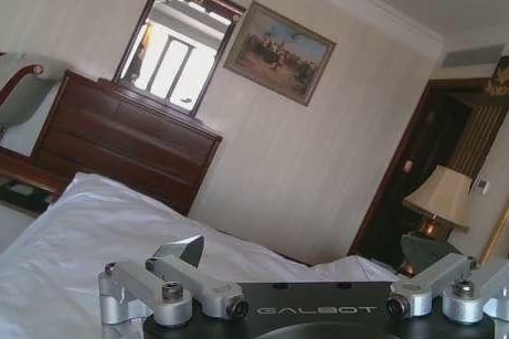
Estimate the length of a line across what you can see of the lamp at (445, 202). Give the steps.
True size ≈ 41.5 cm
Endpoints: (420, 227), (470, 179)
Apparent size = √((470 − 420)² + (227 − 179)²) = 69 px
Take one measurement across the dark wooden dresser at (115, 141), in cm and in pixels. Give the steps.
True size ≈ 108.3 cm
Endpoints: (50, 113), (202, 178)
Apparent size = √((202 − 50)² + (178 − 113)²) = 165 px
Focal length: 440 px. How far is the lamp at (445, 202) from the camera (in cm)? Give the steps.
Distance from the camera = focal length × true size ÷ apparent size = 440 × 41.5 ÷ 69 = 264.6 cm
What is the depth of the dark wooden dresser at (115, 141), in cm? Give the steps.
Distance from the camera = focal length × true size ÷ apparent size = 440 × 108.3 ÷ 165 = 288.8 cm
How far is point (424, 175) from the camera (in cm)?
354.5
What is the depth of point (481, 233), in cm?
251.5
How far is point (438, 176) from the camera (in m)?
2.603
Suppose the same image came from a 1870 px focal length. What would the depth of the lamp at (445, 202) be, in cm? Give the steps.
Distance from the camera = focal length × true size ÷ apparent size = 1870 × 41.5 ÷ 69 = 1124.7 cm
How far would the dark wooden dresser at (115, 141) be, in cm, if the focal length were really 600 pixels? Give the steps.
Distance from the camera = focal length × true size ÷ apparent size = 600 × 108.3 ÷ 165 = 393.8 cm
